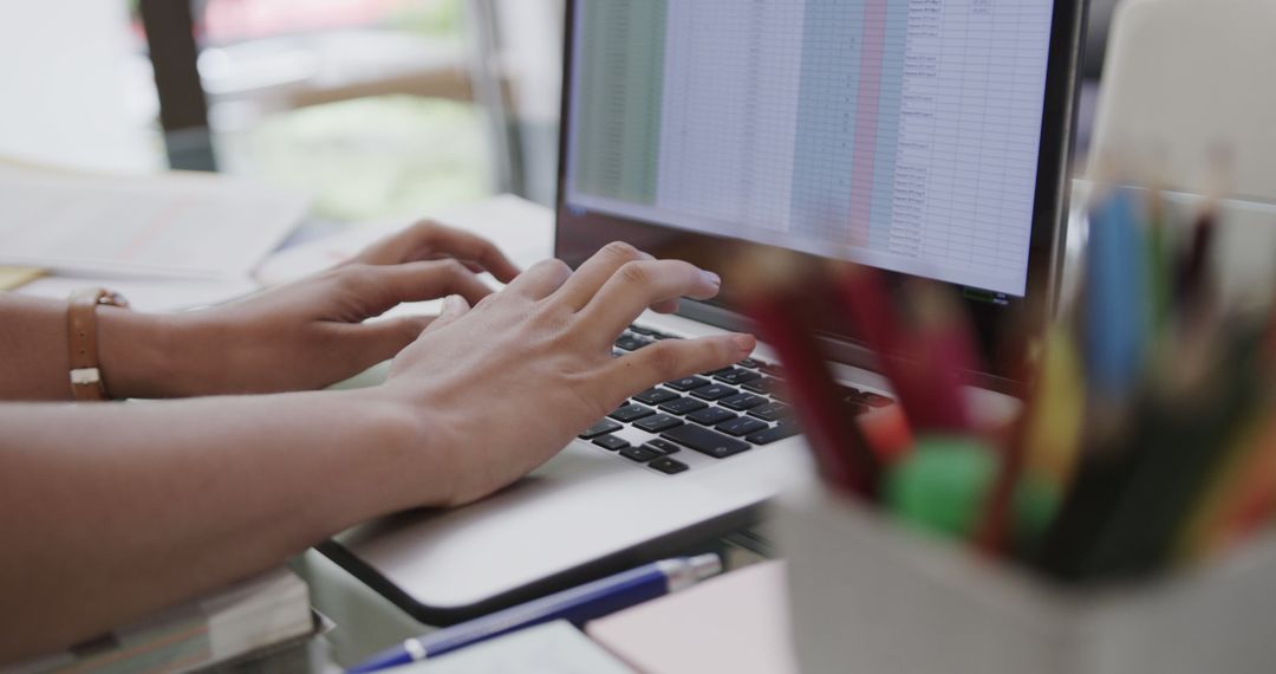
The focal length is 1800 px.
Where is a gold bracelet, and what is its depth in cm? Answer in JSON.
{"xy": [86, 341], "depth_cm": 100.0}
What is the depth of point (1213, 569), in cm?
54.8
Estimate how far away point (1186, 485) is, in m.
0.536
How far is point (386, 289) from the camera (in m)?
1.030
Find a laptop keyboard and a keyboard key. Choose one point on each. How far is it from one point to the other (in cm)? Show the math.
Laptop keyboard: at (704, 413), depth ≈ 89.5 cm
Keyboard key: at (705, 440), depth ≈ 85.9 cm
Gap across the image ≈ 1.2 cm
Depth gap = 89.5 - 85.9 = 3.6 cm
Straight-line distance = √(gap across the image² + depth gap²) = √(1.2² + 3.6²) = 3.8 cm
